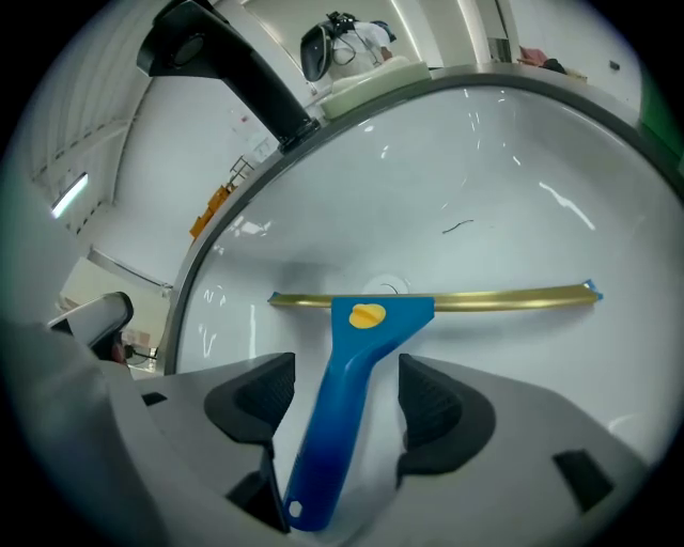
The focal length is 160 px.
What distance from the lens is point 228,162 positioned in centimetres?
198.8

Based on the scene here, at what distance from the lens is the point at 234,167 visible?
204.9 cm

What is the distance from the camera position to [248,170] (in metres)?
2.174

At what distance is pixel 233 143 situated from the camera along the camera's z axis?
177.6cm

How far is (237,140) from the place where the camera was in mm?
1756

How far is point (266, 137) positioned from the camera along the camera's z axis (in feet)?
5.202

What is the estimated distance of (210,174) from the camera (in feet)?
6.661

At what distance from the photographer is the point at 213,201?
2.332 metres

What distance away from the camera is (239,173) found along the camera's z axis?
2160 millimetres
